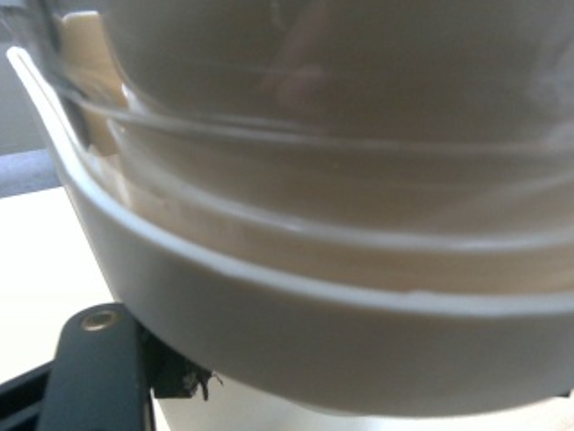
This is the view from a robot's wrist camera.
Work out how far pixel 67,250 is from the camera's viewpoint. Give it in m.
0.35 metres
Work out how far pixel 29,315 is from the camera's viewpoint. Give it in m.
0.28 metres
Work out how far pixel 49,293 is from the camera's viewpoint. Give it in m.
0.30 metres
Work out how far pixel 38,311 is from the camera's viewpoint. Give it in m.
0.29 metres
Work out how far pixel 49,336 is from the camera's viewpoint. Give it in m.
0.27 metres
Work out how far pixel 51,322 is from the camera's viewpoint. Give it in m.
0.28 metres
